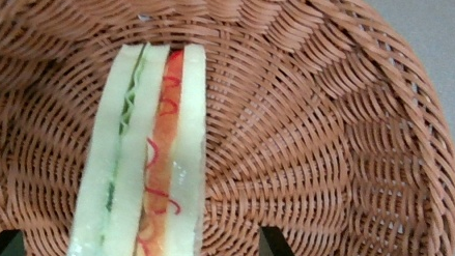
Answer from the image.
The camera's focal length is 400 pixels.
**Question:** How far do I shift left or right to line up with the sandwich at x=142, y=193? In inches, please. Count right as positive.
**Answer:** -0.4

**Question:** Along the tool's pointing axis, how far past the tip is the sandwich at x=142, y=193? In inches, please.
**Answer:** 0.3

